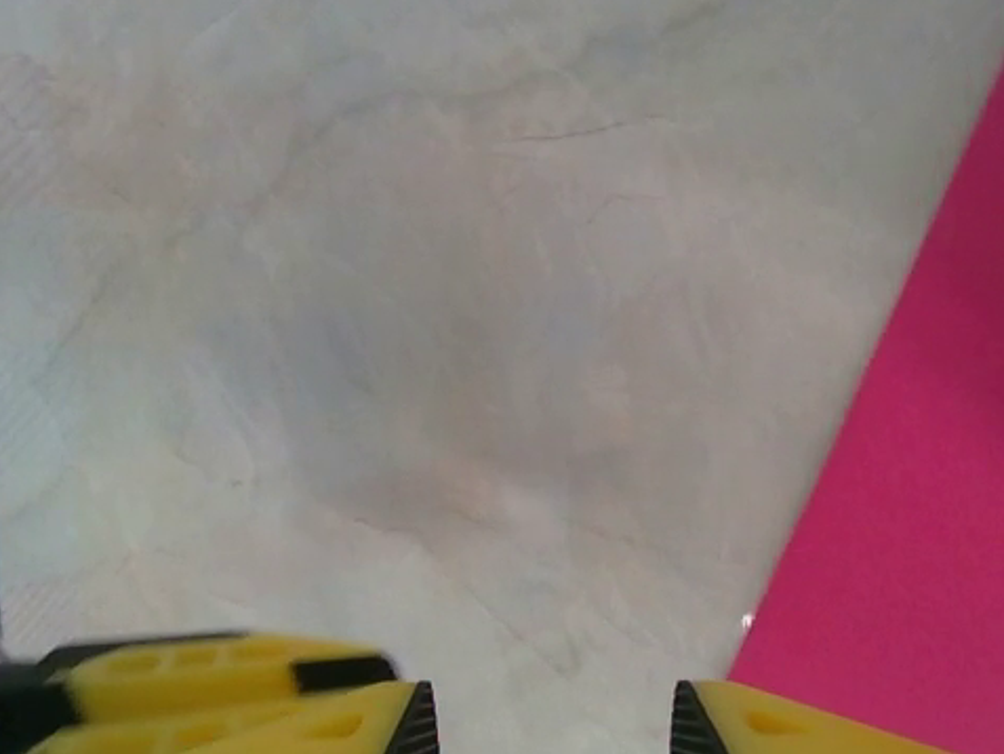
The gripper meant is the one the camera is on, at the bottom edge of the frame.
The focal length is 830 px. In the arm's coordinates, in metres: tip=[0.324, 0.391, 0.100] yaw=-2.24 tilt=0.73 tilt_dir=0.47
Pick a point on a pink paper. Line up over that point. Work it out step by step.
Pink paper: pixel (996, 588)
Where the gripper would land: (834, 530)
Error right in the picture: about 0.028 m
Error up in the picture: about -0.005 m
Picture right, in the arm's axes = (cos(yaw), sin(yaw)) = (cos(-2.24), sin(-2.24)) = (-0.620, -0.784)
Picture up, in the arm's axes = (-sin(yaw), cos(yaw)) = (0.784, -0.620)
Move = error right * picture right + error up * picture up = 0.028 * (-0.620, -0.784) + (-0.005) * (0.784, -0.620) = (-0.021, -0.019) m
Target = tip + move = (0.324, 0.391) + (-0.021, -0.019) = (0.303, 0.372) m
Length of the move = sqrt((-0.021)^2 + (-0.019)^2) = 0.028 m
Already lined up (within 0.02 m)? 0.028 >= 0.02, so no
